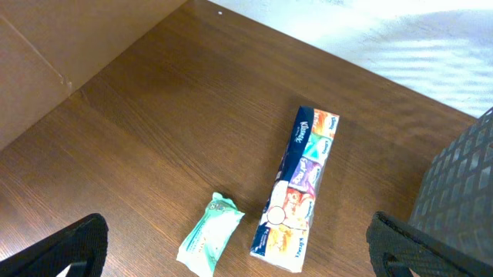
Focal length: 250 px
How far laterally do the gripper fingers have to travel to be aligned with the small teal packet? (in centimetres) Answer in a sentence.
For the fingers to line up with the small teal packet, the hand should shift 6.3 cm left.

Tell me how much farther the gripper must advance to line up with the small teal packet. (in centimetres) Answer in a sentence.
In the gripper's forward direction, the gap from the tips to the small teal packet measures 18.5 cm.

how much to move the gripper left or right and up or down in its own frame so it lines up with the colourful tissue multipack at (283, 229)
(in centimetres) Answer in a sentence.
The sideways and vertical offset from the gripper's axis to the colourful tissue multipack at (283, 229) is 5.2 cm right and 20.1 cm down.

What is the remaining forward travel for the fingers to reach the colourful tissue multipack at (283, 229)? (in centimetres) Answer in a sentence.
Only counting the approach direction, the colourful tissue multipack at (283, 229) is forward of the fingertip plane by 19.3 cm.

